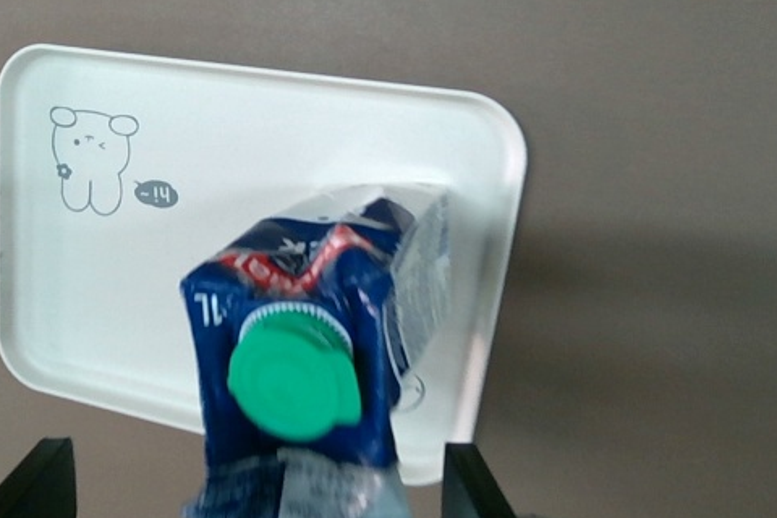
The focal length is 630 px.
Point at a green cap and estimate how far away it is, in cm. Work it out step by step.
Location: (293, 386)
Endpoints: (277, 305), (304, 440)
Apparent size = √((304 - 277)² + (440 - 305)²) = 138 px
Physical size ≈ 3.5 cm
Distance from the camera = focal length × physical size / apparent size = 630 × 3.5 / 138 = 16.0 cm
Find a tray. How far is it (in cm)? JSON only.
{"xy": [138, 162], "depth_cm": 37.7}
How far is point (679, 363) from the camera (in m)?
0.32
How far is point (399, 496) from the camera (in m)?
0.16
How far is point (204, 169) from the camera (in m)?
0.37
